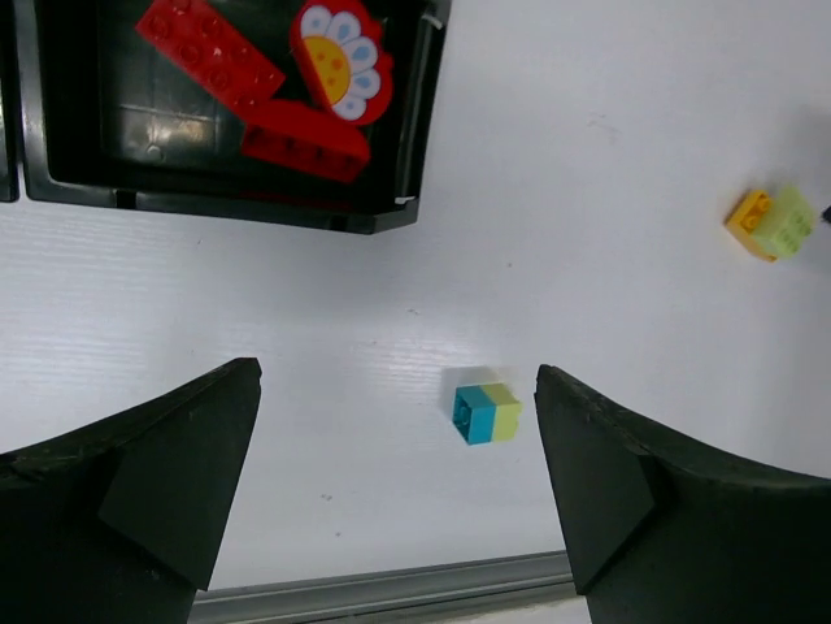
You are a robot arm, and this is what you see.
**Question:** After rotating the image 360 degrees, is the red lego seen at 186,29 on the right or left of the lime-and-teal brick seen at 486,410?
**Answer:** Left.

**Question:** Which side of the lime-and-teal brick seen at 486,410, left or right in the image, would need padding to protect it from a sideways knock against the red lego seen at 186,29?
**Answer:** Left.

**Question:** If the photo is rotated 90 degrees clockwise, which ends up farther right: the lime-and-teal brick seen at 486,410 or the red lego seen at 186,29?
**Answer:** The red lego.

